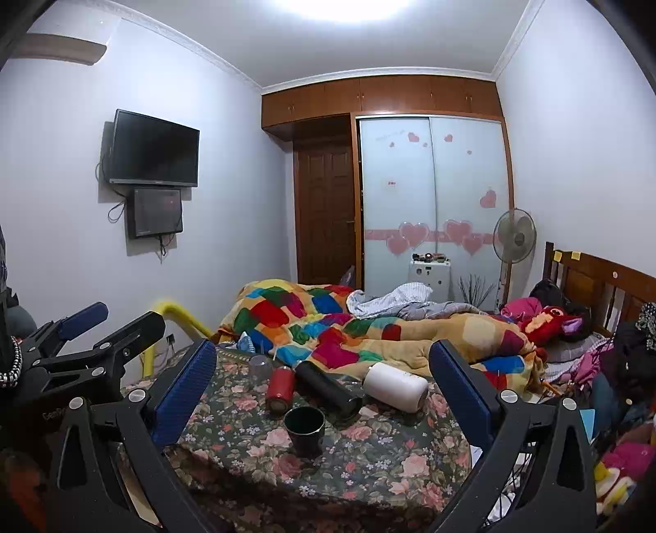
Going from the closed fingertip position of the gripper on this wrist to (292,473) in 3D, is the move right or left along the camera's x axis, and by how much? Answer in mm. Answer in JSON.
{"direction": "left", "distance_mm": 50}

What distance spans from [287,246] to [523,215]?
8.850ft

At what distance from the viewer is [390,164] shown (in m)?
2.198

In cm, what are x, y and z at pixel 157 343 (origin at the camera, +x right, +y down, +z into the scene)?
(-105.5, 47.3, 135.5)

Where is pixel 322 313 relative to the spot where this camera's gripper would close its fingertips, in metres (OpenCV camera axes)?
(0.013, 0.182, 1.152)

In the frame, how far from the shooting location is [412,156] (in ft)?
6.932

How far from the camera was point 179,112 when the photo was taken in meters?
1.365

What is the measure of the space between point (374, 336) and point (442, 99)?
2.319 meters

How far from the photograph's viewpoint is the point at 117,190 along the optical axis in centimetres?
103.7

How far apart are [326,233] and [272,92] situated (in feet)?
6.149

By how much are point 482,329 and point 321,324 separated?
0.703 m

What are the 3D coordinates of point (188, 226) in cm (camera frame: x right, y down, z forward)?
(-95.1, -32.5, 164.5)

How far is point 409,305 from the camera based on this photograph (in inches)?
42.14

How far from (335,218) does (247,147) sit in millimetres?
1360

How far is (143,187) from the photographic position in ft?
3.843

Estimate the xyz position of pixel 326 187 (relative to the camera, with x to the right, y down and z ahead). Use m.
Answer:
(0.086, -1.029, 3.036)

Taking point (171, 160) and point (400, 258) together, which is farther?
point (400, 258)

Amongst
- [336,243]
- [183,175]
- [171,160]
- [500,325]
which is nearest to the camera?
[500,325]

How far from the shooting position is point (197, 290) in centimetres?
175.6

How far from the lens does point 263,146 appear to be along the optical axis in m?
2.558

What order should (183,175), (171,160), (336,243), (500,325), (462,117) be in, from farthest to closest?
(336,243), (462,117), (183,175), (171,160), (500,325)

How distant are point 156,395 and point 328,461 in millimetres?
426

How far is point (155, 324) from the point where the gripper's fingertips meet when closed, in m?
0.103

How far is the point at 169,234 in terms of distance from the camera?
1.465 metres

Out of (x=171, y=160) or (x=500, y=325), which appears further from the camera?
(x=171, y=160)

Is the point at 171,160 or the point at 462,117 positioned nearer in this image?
the point at 171,160

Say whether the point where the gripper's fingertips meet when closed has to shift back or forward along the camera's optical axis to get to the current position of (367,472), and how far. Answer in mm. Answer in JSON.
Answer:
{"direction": "forward", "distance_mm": 207}
